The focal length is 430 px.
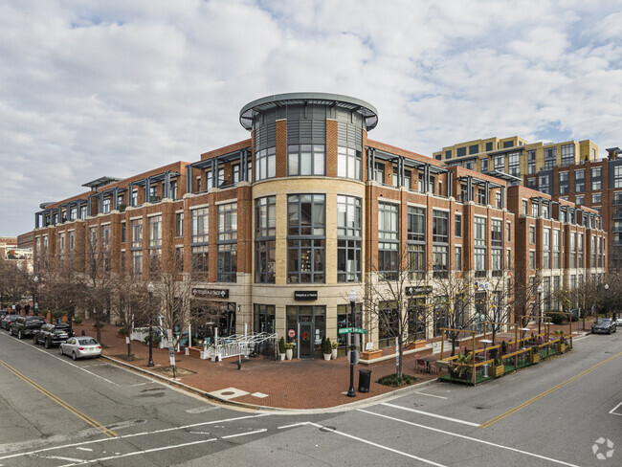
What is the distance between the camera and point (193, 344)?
107 feet

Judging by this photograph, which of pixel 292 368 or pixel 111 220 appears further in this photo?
pixel 111 220

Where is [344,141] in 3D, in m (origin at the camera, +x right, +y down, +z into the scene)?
(2.37, -6.44, 29.80)

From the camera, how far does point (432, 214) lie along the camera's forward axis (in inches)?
1484

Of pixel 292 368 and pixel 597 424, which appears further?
pixel 292 368

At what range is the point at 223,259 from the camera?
3366 centimetres

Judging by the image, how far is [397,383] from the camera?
21.1 metres

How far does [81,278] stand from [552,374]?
42.1 metres

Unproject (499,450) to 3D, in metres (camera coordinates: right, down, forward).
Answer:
(5.80, 6.65, 13.11)

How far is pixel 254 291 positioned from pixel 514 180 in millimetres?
37349

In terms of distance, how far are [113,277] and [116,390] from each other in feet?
73.1

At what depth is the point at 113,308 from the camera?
36.0 meters

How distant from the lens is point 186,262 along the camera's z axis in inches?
1468

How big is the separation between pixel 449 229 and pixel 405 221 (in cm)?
739

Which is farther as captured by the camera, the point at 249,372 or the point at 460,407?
the point at 249,372

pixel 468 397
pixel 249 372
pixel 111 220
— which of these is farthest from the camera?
pixel 111 220

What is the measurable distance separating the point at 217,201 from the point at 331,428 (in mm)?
22797

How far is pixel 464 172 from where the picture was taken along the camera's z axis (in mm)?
43062

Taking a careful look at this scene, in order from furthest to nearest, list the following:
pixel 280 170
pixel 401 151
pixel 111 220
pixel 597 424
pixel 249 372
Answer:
pixel 111 220 > pixel 401 151 > pixel 280 170 > pixel 249 372 > pixel 597 424

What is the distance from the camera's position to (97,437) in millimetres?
13977

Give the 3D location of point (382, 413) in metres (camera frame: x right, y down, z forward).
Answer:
(2.83, 7.15, 16.94)

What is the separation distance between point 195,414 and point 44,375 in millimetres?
11903

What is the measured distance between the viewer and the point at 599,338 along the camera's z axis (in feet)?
133
